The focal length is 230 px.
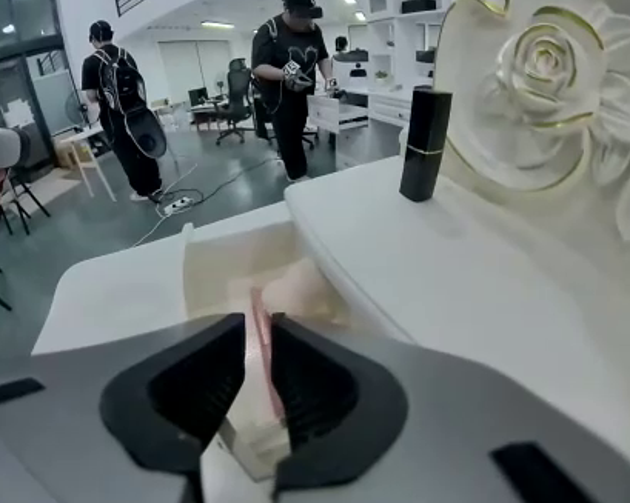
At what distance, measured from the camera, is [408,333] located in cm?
9.9

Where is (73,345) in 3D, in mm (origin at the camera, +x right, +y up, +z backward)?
(-219, -106, -148)

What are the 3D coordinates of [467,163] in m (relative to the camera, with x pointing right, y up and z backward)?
(0.115, 0.059, -0.157)

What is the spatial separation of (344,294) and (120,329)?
0.674 feet

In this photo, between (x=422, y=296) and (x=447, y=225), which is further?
(x=447, y=225)

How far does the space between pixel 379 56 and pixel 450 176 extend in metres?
1.94

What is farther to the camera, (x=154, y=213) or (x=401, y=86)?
(x=154, y=213)

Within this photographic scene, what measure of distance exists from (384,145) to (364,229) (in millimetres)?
1667

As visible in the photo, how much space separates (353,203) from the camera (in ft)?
0.54

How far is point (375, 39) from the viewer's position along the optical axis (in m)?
1.34

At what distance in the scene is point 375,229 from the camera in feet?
0.47

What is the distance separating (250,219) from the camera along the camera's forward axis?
0.30 meters

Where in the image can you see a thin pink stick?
(264, 322)

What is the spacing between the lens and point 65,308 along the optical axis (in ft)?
0.57

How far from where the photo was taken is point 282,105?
1.44 metres

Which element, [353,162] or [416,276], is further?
[353,162]

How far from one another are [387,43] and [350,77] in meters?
0.67

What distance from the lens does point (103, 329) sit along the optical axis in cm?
16.7
